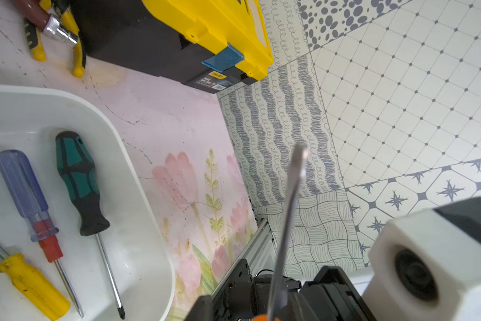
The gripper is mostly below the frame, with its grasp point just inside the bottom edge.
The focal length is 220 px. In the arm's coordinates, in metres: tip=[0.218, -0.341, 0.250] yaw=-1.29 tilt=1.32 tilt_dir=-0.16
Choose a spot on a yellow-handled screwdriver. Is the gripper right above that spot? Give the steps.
Yellow-handled screwdriver: pixel (36, 288)
Spot straight below the gripper: (249, 306)
Gap right in the image ≈ -0.011 m
Gap up in the image ≈ 0.025 m
Image right, in the arm's axes = (cos(yaw), sin(yaw)) = (cos(-1.29), sin(-1.29)) = (0.277, -0.961)
Image up, in the arm's axes = (-sin(yaw), cos(yaw)) = (0.961, 0.277)
Move = gap right × image right + gap up × image up = -0.011 × (0.277, -0.961) + 0.025 × (0.961, 0.277) = (0.021, 0.017) m
Goal = tip + move = (0.218, -0.341) + (0.021, 0.017) = (0.239, -0.324) m
Length of the move = √(0.021² + 0.017²) = 0.027 m
Lined up (within 0.02 m)? 0.027 ≥ 0.02, so no
